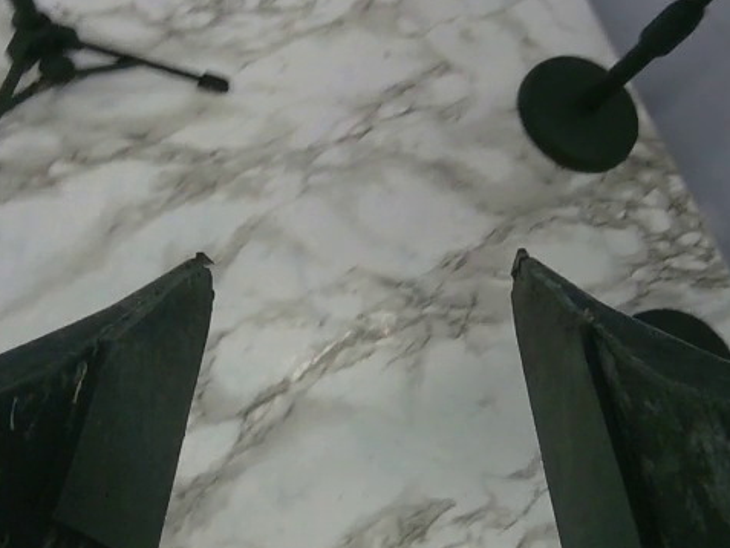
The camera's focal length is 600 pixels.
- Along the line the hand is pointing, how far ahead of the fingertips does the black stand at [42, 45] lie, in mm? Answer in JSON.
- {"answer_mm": 222}
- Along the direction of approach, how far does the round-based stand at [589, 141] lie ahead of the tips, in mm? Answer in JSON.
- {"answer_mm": 275}
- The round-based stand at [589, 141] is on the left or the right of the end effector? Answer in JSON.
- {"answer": "right"}
